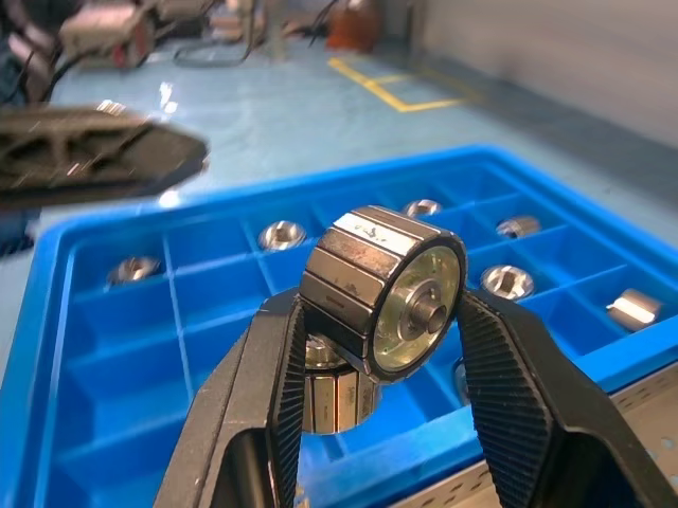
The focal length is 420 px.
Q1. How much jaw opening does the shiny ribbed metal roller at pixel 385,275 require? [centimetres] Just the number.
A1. 3.6

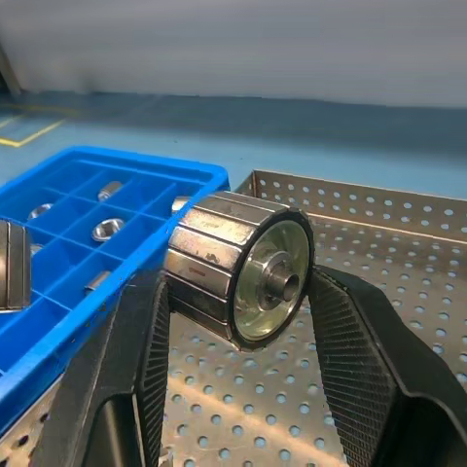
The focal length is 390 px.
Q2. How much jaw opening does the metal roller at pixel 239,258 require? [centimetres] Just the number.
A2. 3.8

